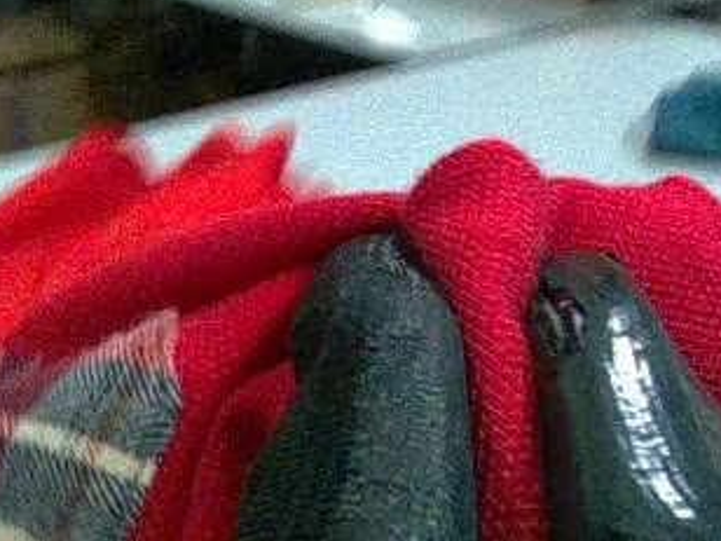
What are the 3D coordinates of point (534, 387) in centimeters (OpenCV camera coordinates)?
(1.4, 0.9, 7.5)

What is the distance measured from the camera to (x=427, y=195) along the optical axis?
94 millimetres

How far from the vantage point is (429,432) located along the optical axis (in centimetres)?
6.4

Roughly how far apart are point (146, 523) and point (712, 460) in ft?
0.205

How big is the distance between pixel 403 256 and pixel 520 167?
0.020 metres

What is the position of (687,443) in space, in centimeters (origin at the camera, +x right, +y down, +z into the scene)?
(2.2, 1.2, 6.5)

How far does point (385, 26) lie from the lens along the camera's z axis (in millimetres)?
972

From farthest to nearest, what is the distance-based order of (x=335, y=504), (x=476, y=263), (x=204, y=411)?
1. (x=204, y=411)
2. (x=476, y=263)
3. (x=335, y=504)

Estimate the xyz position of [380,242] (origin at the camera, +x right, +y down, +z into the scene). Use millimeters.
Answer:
(2, -3, 90)

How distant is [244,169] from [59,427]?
0.462 m

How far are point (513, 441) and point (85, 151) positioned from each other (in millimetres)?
487

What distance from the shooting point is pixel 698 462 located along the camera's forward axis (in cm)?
6.3

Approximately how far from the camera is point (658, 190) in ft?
0.373

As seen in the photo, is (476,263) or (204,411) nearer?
(476,263)

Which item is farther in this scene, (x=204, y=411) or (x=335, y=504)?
(x=204, y=411)

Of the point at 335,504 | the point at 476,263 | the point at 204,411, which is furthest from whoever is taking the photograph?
the point at 204,411

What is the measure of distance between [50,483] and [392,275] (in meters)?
0.056

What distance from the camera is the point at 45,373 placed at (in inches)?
4.95

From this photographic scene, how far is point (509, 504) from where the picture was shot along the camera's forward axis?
0.225 feet

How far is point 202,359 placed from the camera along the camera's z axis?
11.1cm

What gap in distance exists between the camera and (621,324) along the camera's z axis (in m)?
0.075

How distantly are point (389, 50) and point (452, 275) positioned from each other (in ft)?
2.792
